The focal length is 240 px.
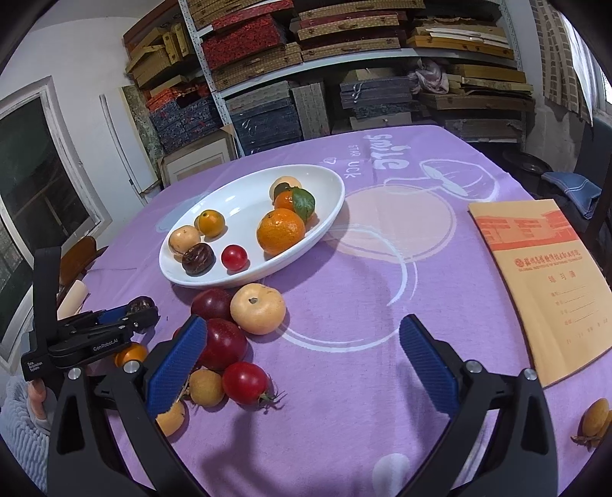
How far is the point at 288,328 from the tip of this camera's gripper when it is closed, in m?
0.060

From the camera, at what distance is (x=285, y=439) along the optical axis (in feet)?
0.374

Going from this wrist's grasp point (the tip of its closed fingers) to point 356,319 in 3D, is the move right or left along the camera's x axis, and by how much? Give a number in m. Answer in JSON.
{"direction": "right", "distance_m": 0.040}

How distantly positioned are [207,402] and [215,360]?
3.4 centimetres

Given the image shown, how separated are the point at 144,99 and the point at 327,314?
1.957m

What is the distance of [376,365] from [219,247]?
235 mm

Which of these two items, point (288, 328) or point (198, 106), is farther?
point (198, 106)

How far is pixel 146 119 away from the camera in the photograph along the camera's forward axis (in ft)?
4.069

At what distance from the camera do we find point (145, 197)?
4.448ft

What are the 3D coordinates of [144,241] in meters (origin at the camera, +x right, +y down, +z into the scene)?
(-0.341, -0.023, 0.422)

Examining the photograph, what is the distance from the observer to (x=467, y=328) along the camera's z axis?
0.436 ft

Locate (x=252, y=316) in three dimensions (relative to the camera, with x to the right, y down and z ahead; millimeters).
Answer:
(-37, 48, 167)

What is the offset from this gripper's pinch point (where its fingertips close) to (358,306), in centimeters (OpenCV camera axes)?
(4.3, 0.6, 5.1)

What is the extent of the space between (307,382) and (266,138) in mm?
1406

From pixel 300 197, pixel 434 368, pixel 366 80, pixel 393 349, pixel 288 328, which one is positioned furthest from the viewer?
pixel 366 80

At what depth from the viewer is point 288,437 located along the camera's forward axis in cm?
11.4

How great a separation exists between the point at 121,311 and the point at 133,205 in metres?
1.437

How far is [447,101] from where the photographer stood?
2.714 feet

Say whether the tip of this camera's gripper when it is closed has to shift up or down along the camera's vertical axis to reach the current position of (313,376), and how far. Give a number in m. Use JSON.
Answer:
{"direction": "down", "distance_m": 0.049}

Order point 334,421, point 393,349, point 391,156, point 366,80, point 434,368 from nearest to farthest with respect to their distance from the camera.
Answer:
point 434,368 → point 334,421 → point 393,349 → point 391,156 → point 366,80

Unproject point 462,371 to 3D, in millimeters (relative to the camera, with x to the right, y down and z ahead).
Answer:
(56, 42, 61)

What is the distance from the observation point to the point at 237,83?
105.3 cm

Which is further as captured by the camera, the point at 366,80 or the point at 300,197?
the point at 366,80

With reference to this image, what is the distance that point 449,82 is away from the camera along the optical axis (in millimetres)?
862

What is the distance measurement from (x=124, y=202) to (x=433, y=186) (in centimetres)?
164.3

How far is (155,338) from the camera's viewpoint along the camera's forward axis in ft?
0.676

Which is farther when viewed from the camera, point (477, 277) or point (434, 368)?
point (477, 277)
